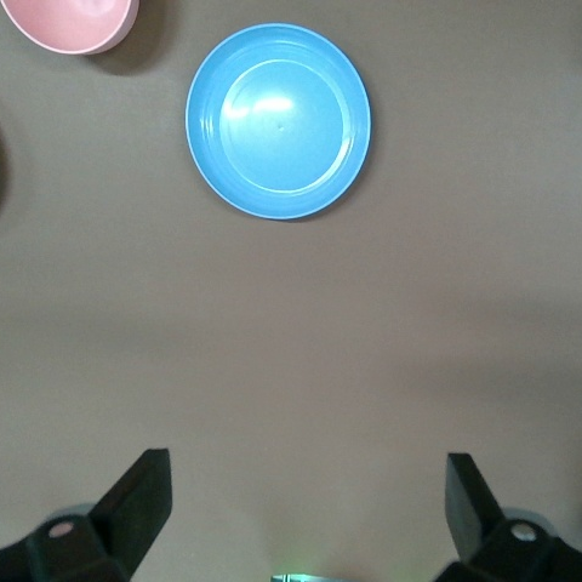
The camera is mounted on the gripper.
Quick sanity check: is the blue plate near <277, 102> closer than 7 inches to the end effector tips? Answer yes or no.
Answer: no
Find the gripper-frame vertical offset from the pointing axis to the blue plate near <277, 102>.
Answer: up: 8.9 inches
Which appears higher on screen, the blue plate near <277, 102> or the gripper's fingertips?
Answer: the blue plate near <277, 102>
